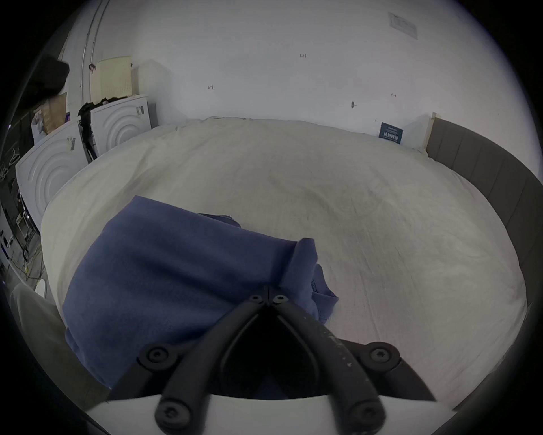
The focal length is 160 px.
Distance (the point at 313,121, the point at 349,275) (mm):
1041
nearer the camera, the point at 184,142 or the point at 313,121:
point at 184,142
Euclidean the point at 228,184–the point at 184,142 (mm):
353
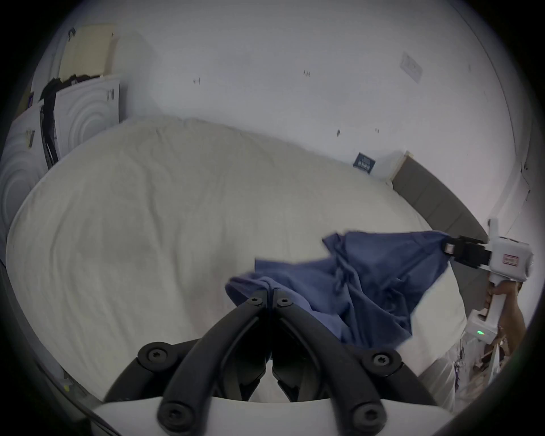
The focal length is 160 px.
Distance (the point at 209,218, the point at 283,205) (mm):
198
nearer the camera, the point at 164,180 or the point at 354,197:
point at 164,180
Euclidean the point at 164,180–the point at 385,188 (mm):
1198
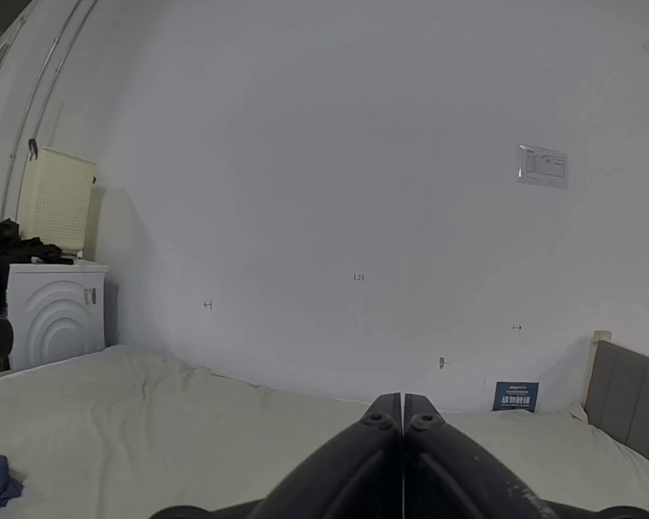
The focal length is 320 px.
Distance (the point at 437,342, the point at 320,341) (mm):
440
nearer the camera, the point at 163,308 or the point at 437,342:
point at 437,342
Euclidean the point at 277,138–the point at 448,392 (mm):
1218
